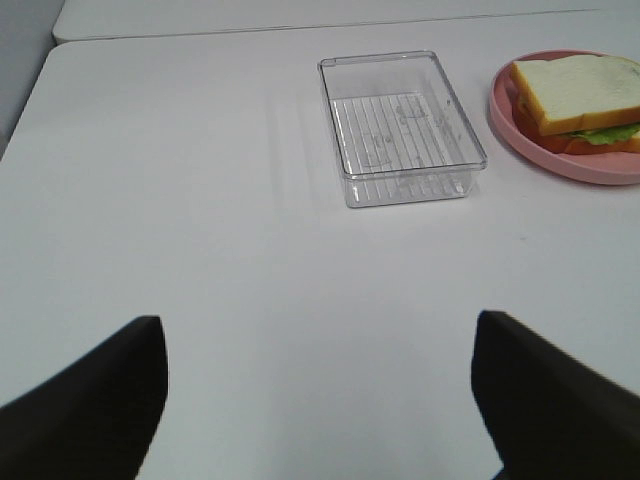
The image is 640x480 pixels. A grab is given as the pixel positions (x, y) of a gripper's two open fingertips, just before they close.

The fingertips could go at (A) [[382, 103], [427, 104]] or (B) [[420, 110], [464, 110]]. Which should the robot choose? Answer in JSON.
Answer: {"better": "B", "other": "misses"}

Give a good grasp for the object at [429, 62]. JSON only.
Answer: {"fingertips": [[424, 126], [473, 121]]}

